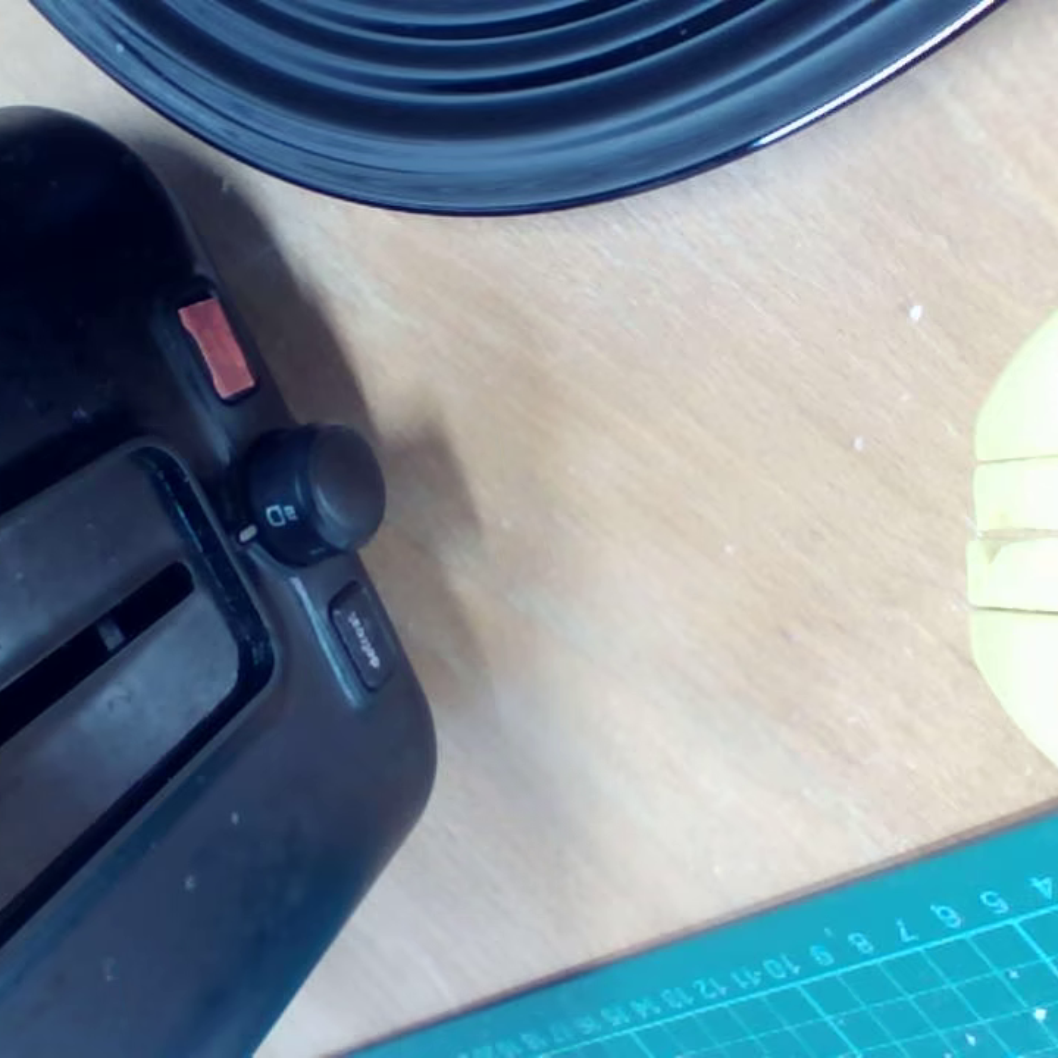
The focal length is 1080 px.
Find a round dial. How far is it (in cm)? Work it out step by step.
Position in the image: (312, 492)
Edges: (241, 508), (382, 480)
Size in the image = sqrt((382 - 241)^2 + (508 - 480)^2) = 144 px
True size ≈ 4.6 cm
Depth = focal length * true size / size in the image = 1080 * 4.6 / 144 = 34.5 cm
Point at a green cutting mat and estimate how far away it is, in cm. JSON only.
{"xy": [929, 954], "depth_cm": 37.1}
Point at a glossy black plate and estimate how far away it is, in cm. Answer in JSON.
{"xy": [490, 134], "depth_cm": 31.9}
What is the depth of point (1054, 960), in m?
0.353
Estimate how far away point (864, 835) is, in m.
0.365
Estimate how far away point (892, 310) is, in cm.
29.8
